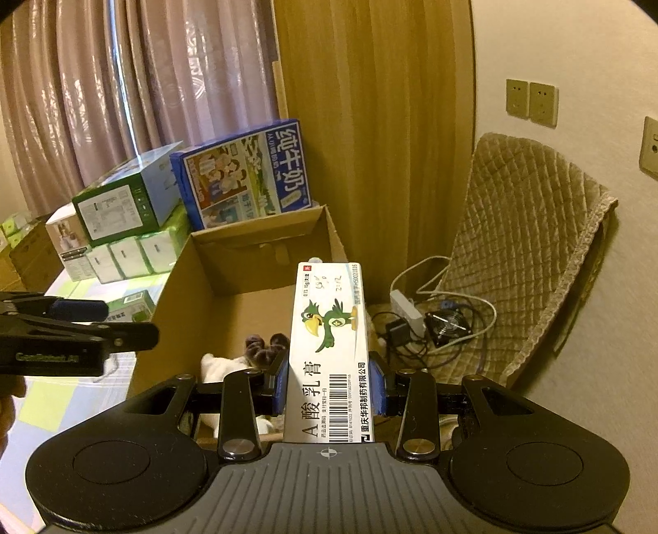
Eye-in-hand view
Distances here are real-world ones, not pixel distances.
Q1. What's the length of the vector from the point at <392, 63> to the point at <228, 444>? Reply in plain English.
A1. The direct distance between the point at <392, 63> and the point at <228, 444> works out to 81.4 cm.

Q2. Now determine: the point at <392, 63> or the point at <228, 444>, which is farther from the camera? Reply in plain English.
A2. Out of the point at <392, 63> and the point at <228, 444>, the one further from the camera is the point at <392, 63>.

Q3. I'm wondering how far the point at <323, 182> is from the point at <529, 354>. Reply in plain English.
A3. The real-world distance between the point at <529, 354> and the point at <323, 182> is approximately 64.4 cm.

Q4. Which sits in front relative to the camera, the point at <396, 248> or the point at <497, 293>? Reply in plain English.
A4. Between the point at <396, 248> and the point at <497, 293>, the one more in the foreground is the point at <497, 293>.

